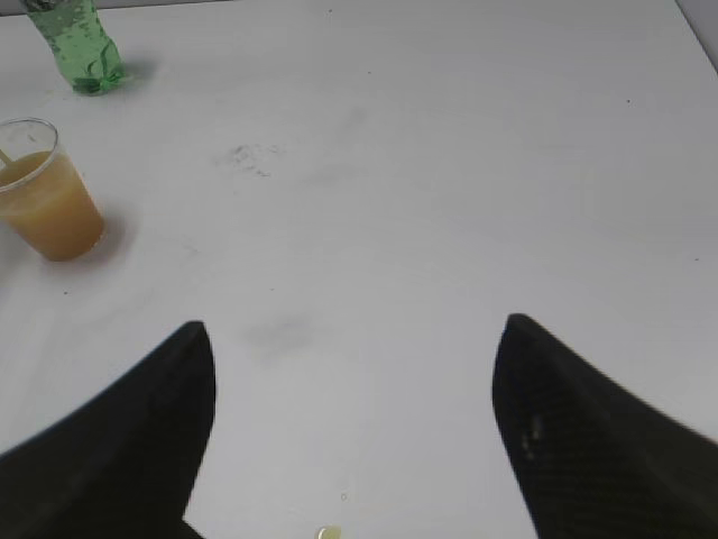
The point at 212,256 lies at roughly 0.423 m from the camera.
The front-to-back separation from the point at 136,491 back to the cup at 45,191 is 0.298 m.
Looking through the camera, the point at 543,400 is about 0.097 m away.
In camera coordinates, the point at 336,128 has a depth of 0.503 m.
